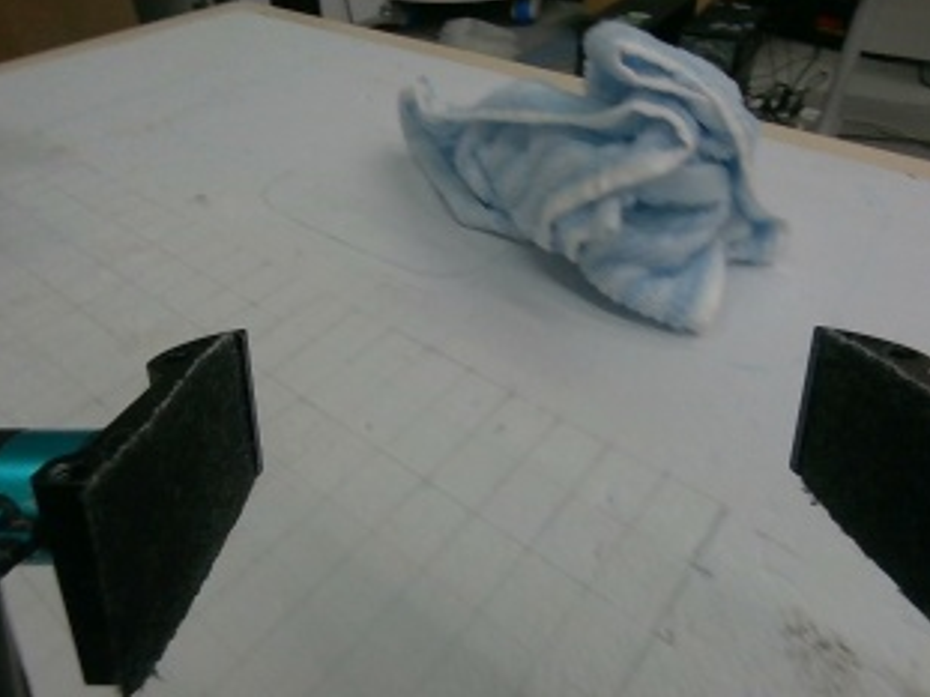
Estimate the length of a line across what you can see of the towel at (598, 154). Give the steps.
Physical size: about 8.8 cm
Edge pixels: (547, 251), (659, 39)
Size in the image = sqrt((659 - 547)^2 + (251 - 39)^2) = 240 px
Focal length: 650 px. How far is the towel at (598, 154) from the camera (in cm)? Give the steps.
Depth = focal length * physical size / size in the image = 650 * 8.8 / 240 = 23.8 cm
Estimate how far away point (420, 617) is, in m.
0.170
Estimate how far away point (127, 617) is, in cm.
6.4
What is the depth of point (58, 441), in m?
0.074
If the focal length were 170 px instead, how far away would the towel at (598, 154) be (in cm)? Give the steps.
Depth = focal length * physical size / size in the image = 170 * 8.8 / 240 = 6.2 cm
